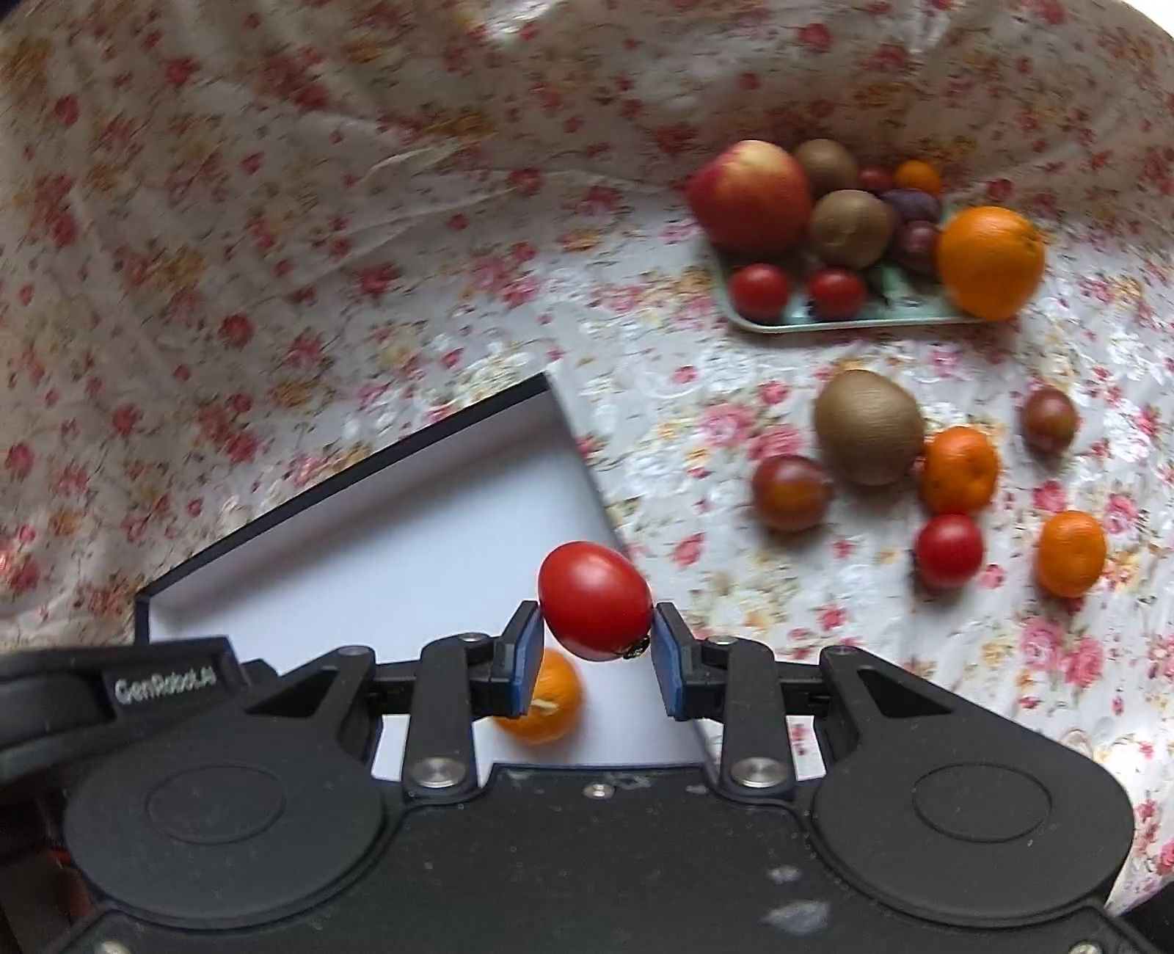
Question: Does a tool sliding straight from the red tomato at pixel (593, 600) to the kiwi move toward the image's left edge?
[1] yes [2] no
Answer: 2

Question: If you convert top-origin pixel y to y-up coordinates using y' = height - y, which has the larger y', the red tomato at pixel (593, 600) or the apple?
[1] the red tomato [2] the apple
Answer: 2

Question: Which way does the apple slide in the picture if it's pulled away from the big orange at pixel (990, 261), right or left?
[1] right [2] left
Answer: 2

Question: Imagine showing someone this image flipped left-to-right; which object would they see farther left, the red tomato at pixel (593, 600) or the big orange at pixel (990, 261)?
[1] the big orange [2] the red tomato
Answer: 1

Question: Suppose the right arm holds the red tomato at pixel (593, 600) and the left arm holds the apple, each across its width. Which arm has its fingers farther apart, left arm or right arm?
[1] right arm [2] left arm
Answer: 2

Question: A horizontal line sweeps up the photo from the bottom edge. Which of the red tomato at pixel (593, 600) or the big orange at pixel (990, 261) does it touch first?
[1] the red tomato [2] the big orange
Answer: 1

